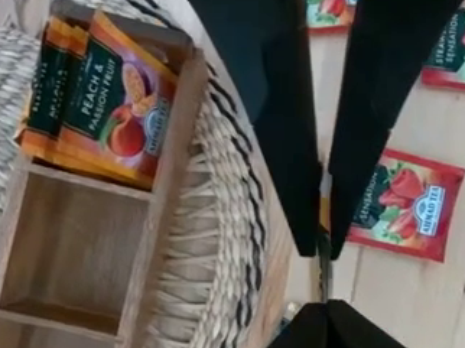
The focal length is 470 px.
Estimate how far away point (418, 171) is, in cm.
30.7
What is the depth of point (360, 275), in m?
0.310
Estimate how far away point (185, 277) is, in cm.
29.8
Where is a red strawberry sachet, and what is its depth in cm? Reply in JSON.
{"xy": [402, 218], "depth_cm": 30.5}
